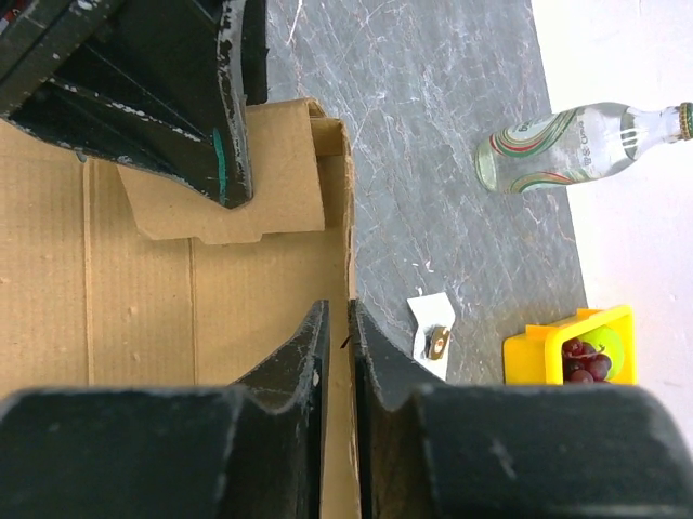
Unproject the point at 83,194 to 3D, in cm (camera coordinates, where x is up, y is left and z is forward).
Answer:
(3.0, 11.7, 18.8)

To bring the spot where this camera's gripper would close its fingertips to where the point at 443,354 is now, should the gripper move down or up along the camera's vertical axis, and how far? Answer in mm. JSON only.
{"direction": "down", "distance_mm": 61}

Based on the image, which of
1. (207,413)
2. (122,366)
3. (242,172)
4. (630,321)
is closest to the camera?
(207,413)

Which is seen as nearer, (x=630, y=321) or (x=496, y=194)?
(x=496, y=194)

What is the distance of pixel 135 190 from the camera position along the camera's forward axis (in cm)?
17.5

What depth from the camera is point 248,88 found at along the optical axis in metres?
0.189

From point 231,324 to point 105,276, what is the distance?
2.42 inches

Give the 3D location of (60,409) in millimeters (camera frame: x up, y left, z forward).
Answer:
(-12, 22, 33)

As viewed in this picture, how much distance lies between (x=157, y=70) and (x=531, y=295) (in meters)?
0.471

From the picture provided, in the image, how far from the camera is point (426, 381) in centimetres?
8.1

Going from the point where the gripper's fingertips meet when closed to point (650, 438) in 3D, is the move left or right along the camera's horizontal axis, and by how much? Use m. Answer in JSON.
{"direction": "right", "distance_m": 0.025}

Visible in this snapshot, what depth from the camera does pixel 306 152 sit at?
15.6 cm

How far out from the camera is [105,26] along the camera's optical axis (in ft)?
0.331

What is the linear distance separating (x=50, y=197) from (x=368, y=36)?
253 mm

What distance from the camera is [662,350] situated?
595 mm

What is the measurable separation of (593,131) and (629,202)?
28.1 centimetres

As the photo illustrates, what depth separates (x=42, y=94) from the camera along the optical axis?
0.115 metres

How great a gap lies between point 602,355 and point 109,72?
19.84 inches

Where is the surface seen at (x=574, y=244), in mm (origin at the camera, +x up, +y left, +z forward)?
(21, -321, 587)

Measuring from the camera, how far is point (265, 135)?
0.512 ft

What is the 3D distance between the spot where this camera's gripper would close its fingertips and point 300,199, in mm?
47

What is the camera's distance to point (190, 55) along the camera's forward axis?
0.352ft

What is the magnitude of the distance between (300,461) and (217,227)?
0.131 meters

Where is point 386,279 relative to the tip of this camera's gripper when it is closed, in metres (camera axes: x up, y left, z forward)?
(0.003, -0.034, 0.178)

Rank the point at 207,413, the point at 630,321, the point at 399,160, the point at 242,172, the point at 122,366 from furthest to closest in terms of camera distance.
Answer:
the point at 630,321, the point at 399,160, the point at 122,366, the point at 242,172, the point at 207,413

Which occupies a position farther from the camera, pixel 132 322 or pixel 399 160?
pixel 399 160

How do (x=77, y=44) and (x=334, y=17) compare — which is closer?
(x=77, y=44)
